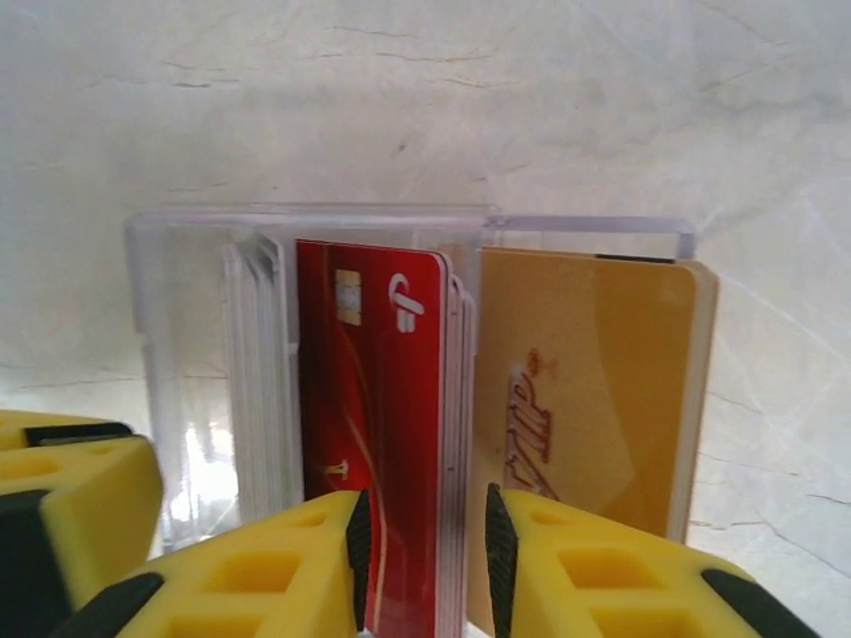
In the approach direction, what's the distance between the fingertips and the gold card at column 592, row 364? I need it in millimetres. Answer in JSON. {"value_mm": 9}
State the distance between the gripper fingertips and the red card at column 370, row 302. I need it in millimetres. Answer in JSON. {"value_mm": 41}
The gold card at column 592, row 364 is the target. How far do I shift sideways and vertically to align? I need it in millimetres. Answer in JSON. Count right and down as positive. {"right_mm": 28, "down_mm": -26}
